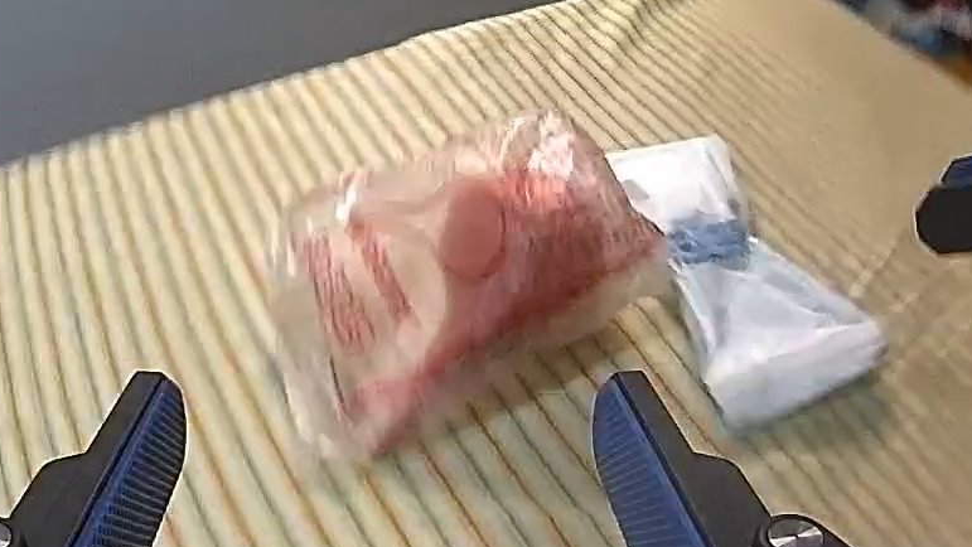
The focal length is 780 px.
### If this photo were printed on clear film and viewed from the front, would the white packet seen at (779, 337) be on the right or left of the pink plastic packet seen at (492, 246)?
right

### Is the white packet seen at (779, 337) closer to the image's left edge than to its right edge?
no

